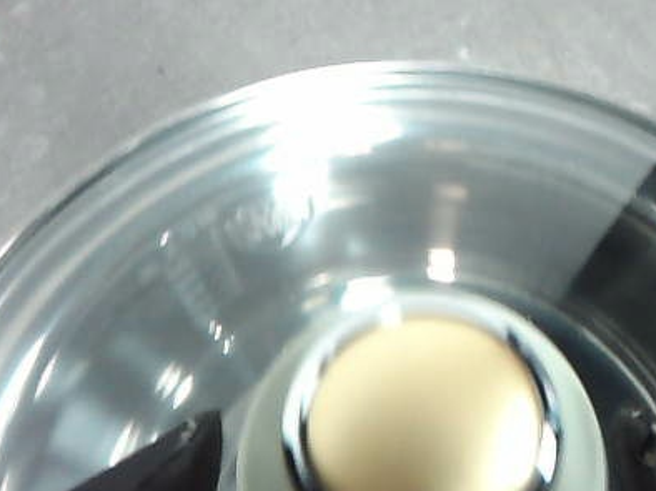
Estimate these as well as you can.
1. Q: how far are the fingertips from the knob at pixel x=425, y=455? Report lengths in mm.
8 mm.
